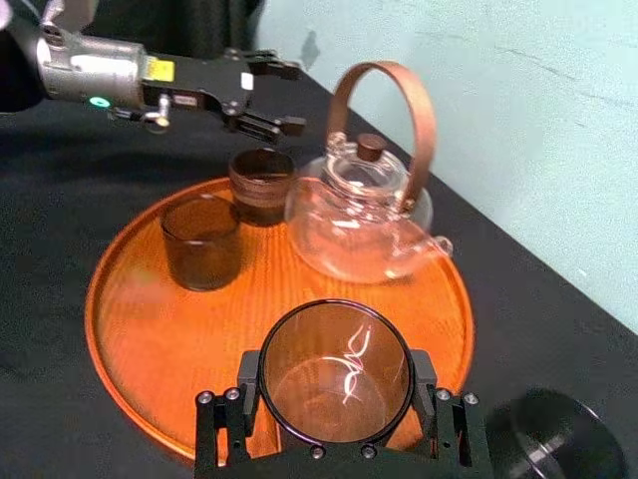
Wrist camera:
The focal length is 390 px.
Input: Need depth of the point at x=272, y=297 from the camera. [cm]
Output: Looks like 35.1 centimetres.
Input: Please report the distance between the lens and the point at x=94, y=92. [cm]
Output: That's 33.5 centimetres.
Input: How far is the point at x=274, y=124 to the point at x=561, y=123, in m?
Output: roughly 0.291 metres
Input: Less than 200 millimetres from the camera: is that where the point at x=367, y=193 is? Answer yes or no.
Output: no
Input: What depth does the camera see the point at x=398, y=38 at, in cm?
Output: About 57.2 centimetres from the camera.
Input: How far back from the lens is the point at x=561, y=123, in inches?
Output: Close to 15.7 inches.
